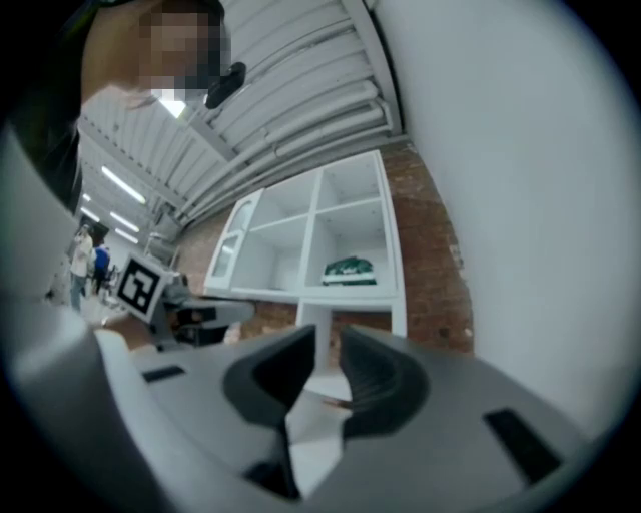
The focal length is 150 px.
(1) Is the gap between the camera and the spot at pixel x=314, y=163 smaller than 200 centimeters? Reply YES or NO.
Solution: YES
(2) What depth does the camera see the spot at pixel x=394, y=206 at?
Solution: about 80.5 centimeters
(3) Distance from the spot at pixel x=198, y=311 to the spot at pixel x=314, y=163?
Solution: about 155.3 centimeters
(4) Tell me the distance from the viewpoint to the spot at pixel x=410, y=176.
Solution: about 84.3 centimeters
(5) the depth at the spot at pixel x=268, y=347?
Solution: about 7.1 centimeters
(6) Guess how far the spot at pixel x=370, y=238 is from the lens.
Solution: about 70.4 centimeters
